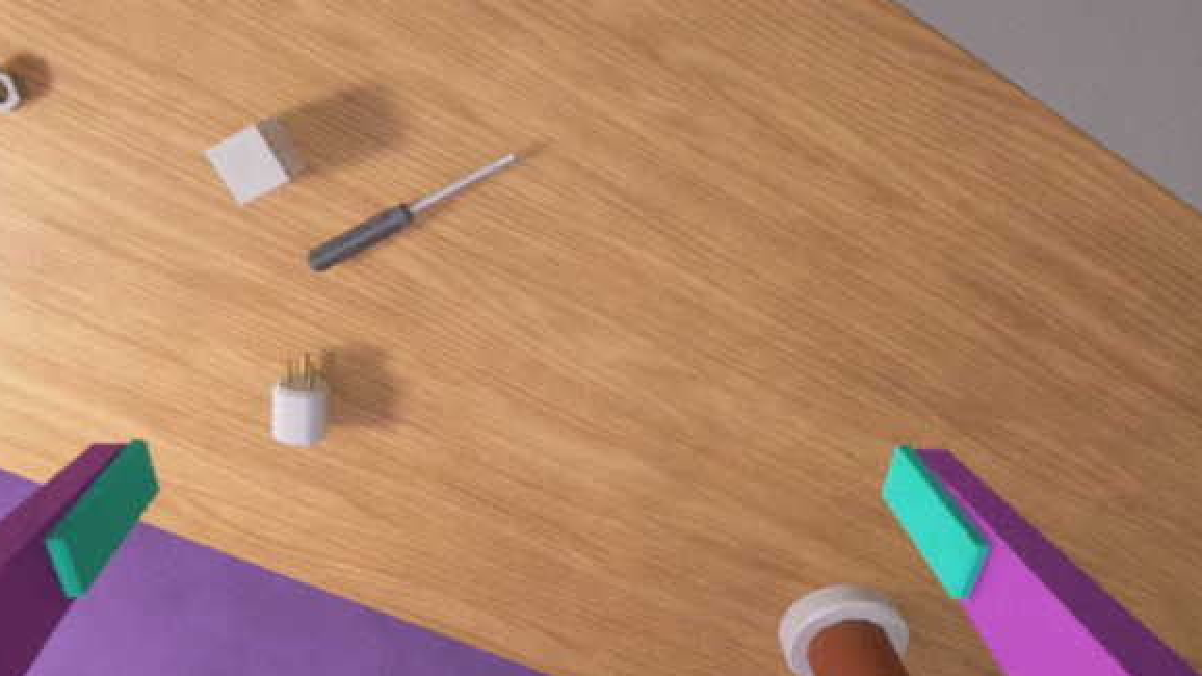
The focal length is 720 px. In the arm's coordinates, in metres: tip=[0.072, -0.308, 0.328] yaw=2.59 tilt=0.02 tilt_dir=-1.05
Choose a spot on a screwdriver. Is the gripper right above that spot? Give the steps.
Screwdriver: pixel (387, 223)
Where the gripper would land: (539, 120)
Error right in the picture ≈ -0.081 m
Error up in the picture ≈ -0.055 m
Picture right, in the arm's axes = (cos(yaw), sin(yaw)) = (cos(2.59), sin(2.59)) = (-0.852, 0.524)
Picture up, in the arm's axes = (-sin(yaw), cos(yaw)) = (-0.524, -0.852)
Move = error right * picture right + error up * picture up = -0.081 * (-0.852, 0.524) + (-0.055) * (-0.524, -0.852) = (0.098, 0.004) m
New position = tip + move = (0.072, -0.308) + (0.098, 0.004) = (0.170, -0.304) m
Length of the move = sqrt(0.098^2 + 0.004^2) = 0.098 m
Lined up (within 0.02 m)? 0.098 >= 0.02, so no
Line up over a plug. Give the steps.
Plug: pixel (300, 406)
Where the gripper would land: (539, 120)
Error right in the picture ≈ -0.139 m
Error up in the picture ≈ -0.164 m
Picture right, in the arm's axes = (cos(yaw), sin(yaw)) = (cos(2.59), sin(2.59)) = (-0.852, 0.524)
Picture up, in the arm's axes = (-sin(yaw), cos(yaw)) = (-0.524, -0.852)
Move = error right * picture right + error up * picture up = -0.139 * (-0.852, 0.524) + (-0.164) * (-0.524, -0.852) = (0.204, 0.067) m
New position = tip + move = (0.072, -0.308) + (0.204, 0.067) = (0.276, -0.241) m
Length of the move = sqrt(0.204^2 + 0.067^2) = 0.215 m
Lined up before moving (within 0.02 m)? 0.215 >= 0.02, so no
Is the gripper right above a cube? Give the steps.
Cube: pixel (256, 159)
Where the gripper would land: (539, 120)
Error right in the picture ≈ -0.141 m
Error up in the picture ≈ -0.017 m
Picture right, in the arm's axes = (cos(yaw), sin(yaw)) = (cos(2.59), sin(2.59)) = (-0.852, 0.524)
Picture up, in the arm's axes = (-sin(yaw), cos(yaw)) = (-0.524, -0.852)
Move = error right * picture right + error up * picture up = -0.141 * (-0.852, 0.524) + (-0.017) * (-0.524, -0.852) = (0.129, -0.059) m
New position = tip + move = (0.072, -0.308) + (0.129, -0.059) = (0.201, -0.367) m
Length of the move = sqrt(0.129^2 + (-0.059)^2) = 0.142 m
Lined up (within 0.02 m)? 0.142 >= 0.02, so no
